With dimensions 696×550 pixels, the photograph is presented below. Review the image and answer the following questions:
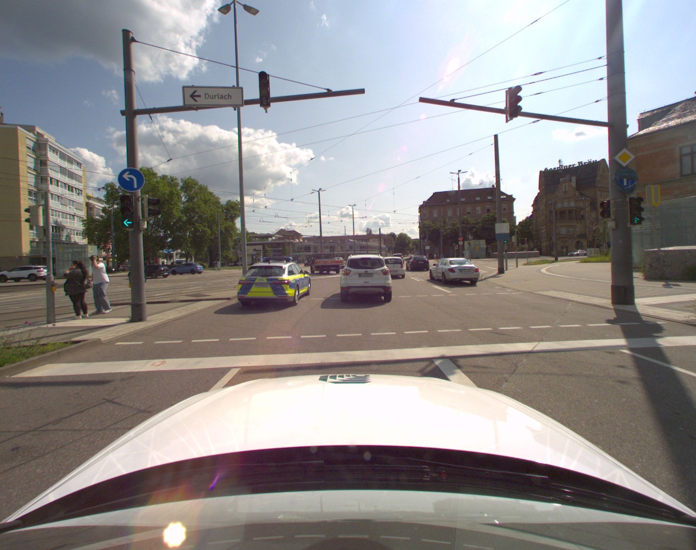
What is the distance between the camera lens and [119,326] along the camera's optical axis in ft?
23.7

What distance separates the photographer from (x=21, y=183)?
45480 millimetres

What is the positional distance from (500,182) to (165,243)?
63202 mm

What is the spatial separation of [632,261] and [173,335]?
27627 mm

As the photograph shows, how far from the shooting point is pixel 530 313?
8.42 metres

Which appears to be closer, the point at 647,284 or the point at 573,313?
the point at 573,313

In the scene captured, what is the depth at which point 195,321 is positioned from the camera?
771cm

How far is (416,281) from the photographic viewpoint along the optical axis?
19174mm

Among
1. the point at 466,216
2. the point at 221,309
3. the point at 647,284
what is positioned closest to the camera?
the point at 221,309

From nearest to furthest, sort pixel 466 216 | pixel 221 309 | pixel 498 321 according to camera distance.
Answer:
pixel 498 321 → pixel 221 309 → pixel 466 216

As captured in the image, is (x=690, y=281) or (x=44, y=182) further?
(x=44, y=182)

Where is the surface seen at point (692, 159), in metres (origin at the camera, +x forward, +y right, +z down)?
(24.93, 27.29, -9.07)

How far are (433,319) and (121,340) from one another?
668 cm

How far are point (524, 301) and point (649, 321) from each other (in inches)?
135

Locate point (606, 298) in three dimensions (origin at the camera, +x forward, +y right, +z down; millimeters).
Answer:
(10631, 8564, 734)

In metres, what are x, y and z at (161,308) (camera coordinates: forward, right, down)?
(10.27, -6.21, 1.07)

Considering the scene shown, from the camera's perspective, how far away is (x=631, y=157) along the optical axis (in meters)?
9.22

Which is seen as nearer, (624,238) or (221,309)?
(221,309)

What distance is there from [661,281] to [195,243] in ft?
244

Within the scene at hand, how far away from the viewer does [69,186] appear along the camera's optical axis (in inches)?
2236

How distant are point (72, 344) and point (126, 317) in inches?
134

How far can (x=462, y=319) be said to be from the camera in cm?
765

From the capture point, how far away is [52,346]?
5.05 metres
